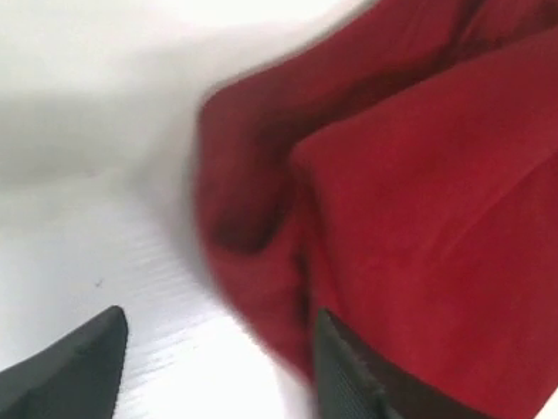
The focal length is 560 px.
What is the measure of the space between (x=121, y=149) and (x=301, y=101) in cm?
6.7

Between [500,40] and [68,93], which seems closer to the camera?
[68,93]

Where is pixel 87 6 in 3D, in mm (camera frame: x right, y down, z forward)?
(-58, -61, 168)

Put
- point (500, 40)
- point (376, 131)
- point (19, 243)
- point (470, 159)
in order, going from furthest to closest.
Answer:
point (500, 40) → point (470, 159) → point (376, 131) → point (19, 243)

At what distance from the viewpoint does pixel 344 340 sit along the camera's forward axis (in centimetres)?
11.7

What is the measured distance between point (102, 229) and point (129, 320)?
3.5cm

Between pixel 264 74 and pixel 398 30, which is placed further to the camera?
pixel 398 30

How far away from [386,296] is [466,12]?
13.1 cm

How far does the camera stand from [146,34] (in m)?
0.179

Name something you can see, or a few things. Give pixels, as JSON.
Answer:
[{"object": "red shirt", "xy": [466, 236]}]

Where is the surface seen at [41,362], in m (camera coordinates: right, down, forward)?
(-0.044, 0.028, 0.098)

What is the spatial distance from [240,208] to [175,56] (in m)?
0.056

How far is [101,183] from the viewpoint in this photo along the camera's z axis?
0.179 metres

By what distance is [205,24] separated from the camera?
19.0 centimetres

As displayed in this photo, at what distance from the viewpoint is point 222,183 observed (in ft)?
0.647

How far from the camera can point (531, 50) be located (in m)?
0.231

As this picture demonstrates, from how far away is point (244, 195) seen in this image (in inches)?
7.85

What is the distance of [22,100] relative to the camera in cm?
16.1
